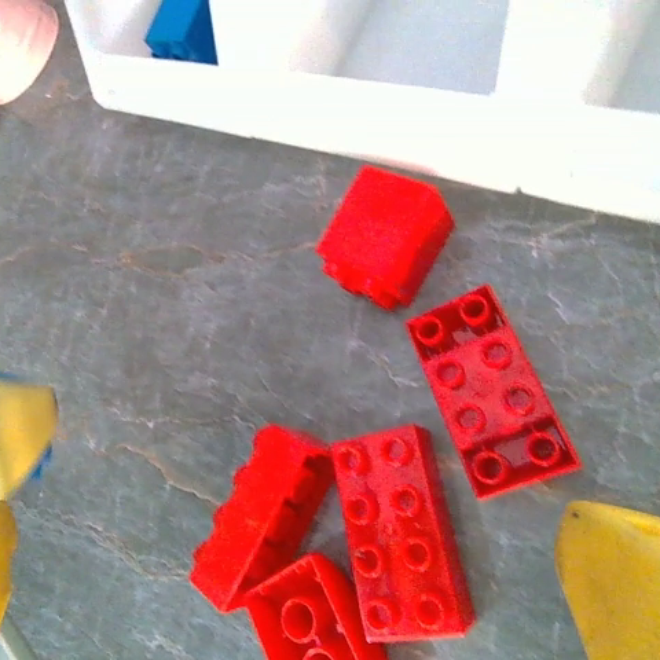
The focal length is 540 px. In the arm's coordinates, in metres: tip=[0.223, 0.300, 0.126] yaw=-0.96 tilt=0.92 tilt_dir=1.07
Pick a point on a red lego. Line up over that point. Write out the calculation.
Red lego: pixel (381, 244)
Going straight down, the gripper lands at: (433, 523)
Error right in the picture ≈ -0.006 m
Error up in the picture ≈ 0.093 m
Picture right, in the arm's axes = (cos(yaw), sin(yaw)) = (cos(-0.96), sin(-0.96)) = (0.574, -0.819)
Picture up, in the arm's axes = (-sin(yaw), cos(yaw)) = (0.819, 0.574)
Move = error right × picture right + error up × picture up = -0.006 × (0.574, -0.819) + 0.093 × (0.819, 0.574) = (0.073, 0.058) m
Target = tip + move = (0.223, 0.300) + (0.073, 0.058) = (0.296, 0.358) m
Length of the move = √(0.073² + 0.058²) = 0.093 m
Lined up already (within 0.02 m)? 0.093 ≥ 0.02, so no
